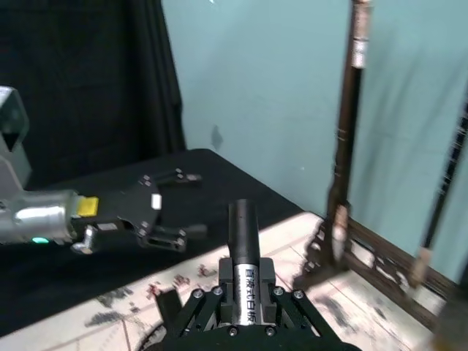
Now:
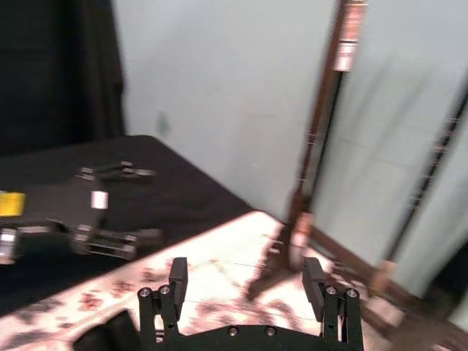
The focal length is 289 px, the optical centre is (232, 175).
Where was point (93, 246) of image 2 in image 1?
[152, 240]
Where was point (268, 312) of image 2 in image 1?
hidden
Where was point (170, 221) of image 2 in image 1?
[221, 224]
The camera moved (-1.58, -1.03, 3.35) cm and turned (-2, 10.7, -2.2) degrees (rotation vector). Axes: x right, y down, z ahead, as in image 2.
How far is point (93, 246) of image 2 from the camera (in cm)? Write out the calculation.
In image 1: (152, 240)
Lens distortion: small
With the camera's turn undone = (152, 240) rotated by (2, -10.7, 2.2) degrees = (88, 229)
Shift in y = 229 - 246 = -17 px
Pixels from centre = 229 - 175 = 54 px
Depth = (focal length × move down - pixels from centre × move ahead) / shift = (289 × (-1.03) - 54 × 3.35) / (-17) = (-297.67 - 180.9) / (-17) = -478.57 / (-17) = 28.2 cm
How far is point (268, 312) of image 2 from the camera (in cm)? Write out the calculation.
In image 1: hidden, so can't triangulate
Depth ≈ 33.5 cm
